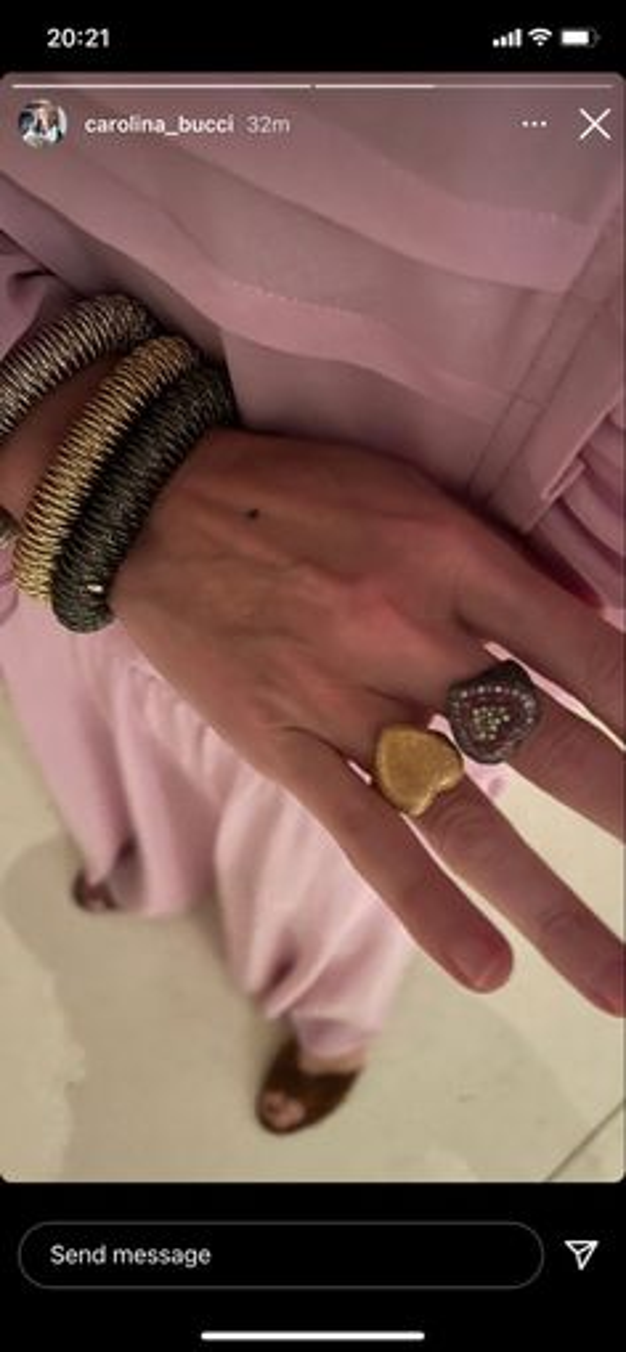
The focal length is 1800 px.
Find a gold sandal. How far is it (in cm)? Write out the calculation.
Location: (301, 1090)
Endpoints: (258, 1093), (351, 1088)
Size in the image = sqrt((351 - 258)^2 + (1093 - 1088)^2) = 93 px
Actual size ≈ 10.0 cm
Distance from the camera = focal length * actual size / size in the image = 1800 * 10.0 / 93 = 193.5 cm
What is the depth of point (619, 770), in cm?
117.7
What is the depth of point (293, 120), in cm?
112.4
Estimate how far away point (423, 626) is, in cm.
121.7
